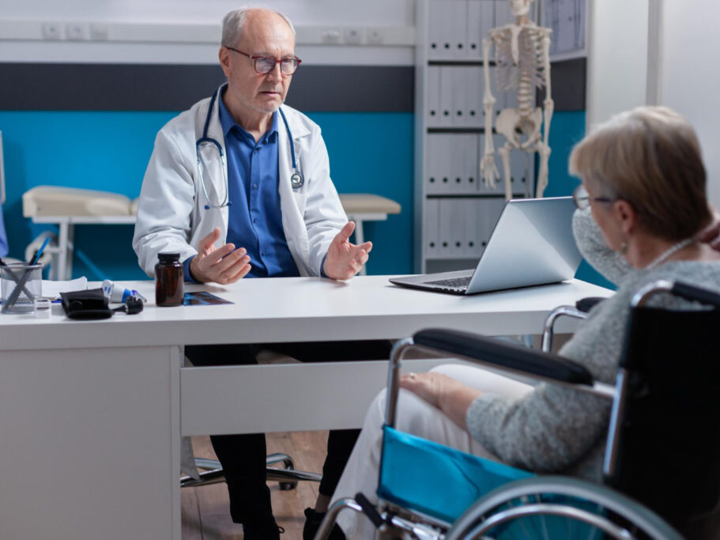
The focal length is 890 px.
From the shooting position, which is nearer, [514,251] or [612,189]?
[612,189]

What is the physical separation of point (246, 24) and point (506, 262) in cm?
105

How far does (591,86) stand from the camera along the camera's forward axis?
3656mm

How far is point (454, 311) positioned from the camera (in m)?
1.65

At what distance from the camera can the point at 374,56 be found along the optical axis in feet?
15.0

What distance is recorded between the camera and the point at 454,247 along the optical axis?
4503 millimetres

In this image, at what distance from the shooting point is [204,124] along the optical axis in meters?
2.34

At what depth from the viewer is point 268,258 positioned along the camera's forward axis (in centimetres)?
239

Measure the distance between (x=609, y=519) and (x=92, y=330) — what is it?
0.91 m

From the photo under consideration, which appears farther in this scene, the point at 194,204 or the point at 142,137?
the point at 142,137

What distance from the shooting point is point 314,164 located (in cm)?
249

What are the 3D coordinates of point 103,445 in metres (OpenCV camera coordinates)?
(-0.45, 0.31, 1.57)

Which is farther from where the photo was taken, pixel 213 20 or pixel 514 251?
pixel 213 20

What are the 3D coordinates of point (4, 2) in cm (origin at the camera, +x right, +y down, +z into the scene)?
(-169, -127, 423)

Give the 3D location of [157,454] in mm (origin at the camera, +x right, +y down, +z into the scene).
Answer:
(-361, 329, 1587)

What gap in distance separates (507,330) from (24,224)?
3387 mm

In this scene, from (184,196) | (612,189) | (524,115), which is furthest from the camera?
(524,115)

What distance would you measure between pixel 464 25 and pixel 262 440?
2.96m

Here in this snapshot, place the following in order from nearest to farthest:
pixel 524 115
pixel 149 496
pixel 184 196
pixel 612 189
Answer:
pixel 612 189
pixel 149 496
pixel 184 196
pixel 524 115

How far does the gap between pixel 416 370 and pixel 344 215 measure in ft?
2.99

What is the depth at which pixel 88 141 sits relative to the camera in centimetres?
439

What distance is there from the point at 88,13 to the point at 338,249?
2881 mm

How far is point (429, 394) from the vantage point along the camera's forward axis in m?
1.35
